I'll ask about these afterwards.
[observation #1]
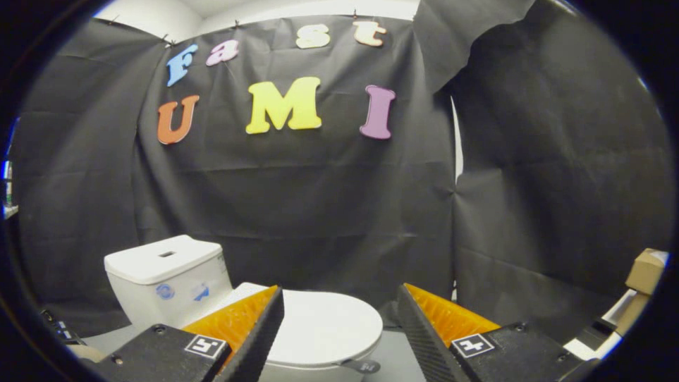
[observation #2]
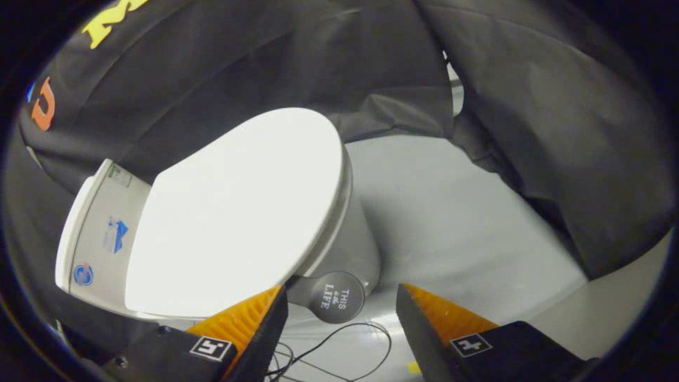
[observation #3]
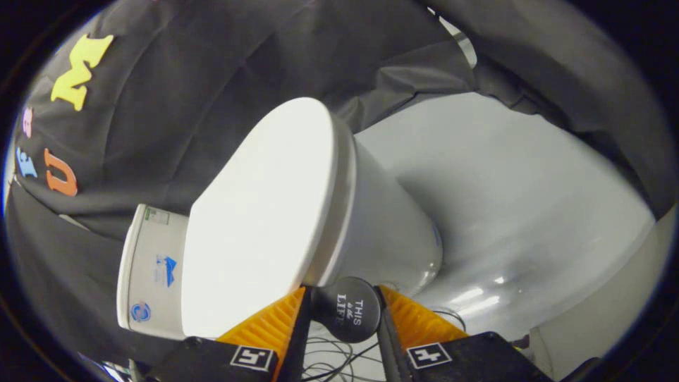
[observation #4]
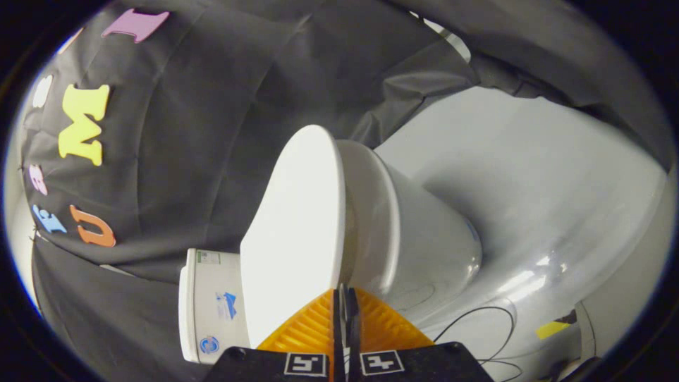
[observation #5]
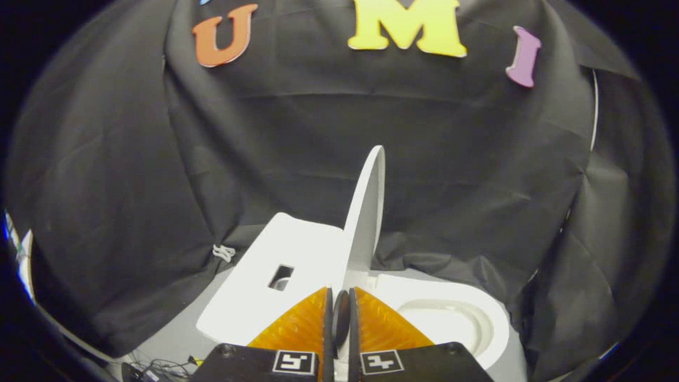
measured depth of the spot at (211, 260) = 1198 millimeters
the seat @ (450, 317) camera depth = 527 millimeters
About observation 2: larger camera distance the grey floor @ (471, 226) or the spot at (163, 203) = The grey floor @ (471, 226)
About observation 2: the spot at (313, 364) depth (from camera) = 369 millimeters
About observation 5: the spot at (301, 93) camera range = 777 millimeters
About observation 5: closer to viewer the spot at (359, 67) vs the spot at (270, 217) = The spot at (359, 67)
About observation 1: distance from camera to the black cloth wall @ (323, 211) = 1099 millimeters
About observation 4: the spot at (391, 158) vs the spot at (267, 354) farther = The spot at (391, 158)
